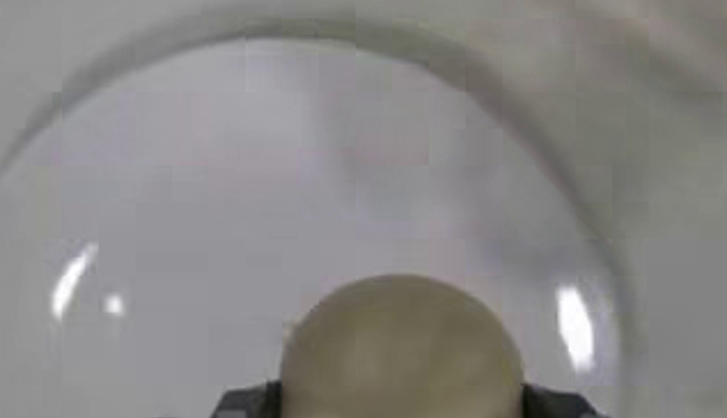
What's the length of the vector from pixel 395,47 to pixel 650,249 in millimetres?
172 millimetres.

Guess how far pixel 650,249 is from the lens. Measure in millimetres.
405 millimetres.

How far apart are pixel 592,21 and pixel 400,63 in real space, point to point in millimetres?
109 millimetres.

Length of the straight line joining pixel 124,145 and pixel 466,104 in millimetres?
164 millimetres.

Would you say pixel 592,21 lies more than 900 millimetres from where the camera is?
Nope.

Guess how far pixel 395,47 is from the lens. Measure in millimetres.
384 millimetres.

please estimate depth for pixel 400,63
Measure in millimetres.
366 millimetres.

